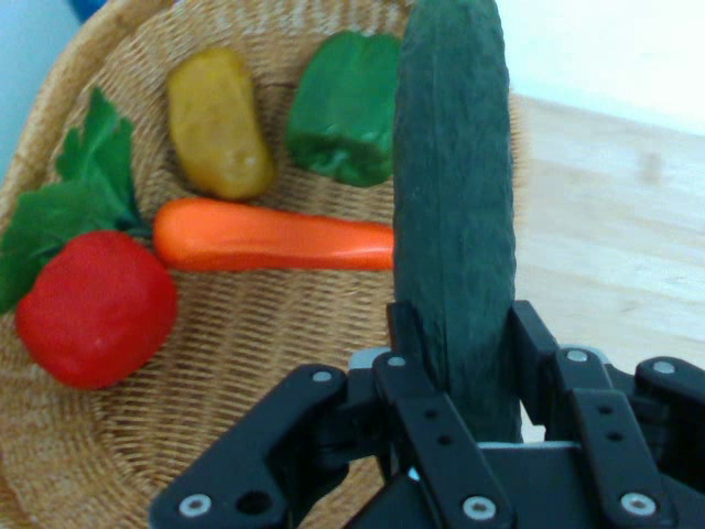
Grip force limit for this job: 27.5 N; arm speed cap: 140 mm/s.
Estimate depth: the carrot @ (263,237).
37.9 centimetres
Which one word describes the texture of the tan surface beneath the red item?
Woven
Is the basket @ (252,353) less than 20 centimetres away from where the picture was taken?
no
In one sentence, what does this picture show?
A black robotic gripper holds a cucumber over a basket containing a carrot, a green pepper, a red tomato-like item and a yellow-brown potato-like item.
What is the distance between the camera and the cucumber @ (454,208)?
16.6 centimetres
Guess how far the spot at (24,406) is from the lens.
36.1 centimetres
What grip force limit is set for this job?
The grip force limit is 27.5 N.
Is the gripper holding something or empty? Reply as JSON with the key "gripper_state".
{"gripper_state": "holding something"}
